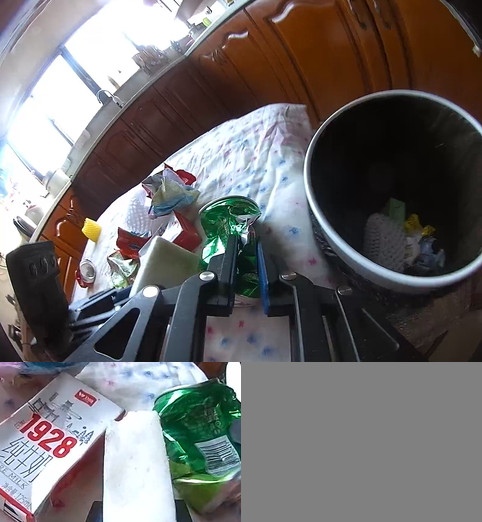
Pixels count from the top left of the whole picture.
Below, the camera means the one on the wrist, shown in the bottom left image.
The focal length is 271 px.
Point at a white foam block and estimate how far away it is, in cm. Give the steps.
Position in the image: (141, 498)
Endpoints: (103, 502), (174, 499)
Size in the image = sqrt((174 - 103)^2 + (502 - 499)^2) = 71 px
Real size ≈ 2.8 cm
Depth = focal length * real size / size in the image = 271 * 2.8 / 71 = 10.7 cm
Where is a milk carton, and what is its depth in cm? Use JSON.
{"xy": [44, 455], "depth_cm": 12.4}
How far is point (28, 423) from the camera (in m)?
0.13
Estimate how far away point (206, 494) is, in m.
0.15
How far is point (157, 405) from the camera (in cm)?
16.7
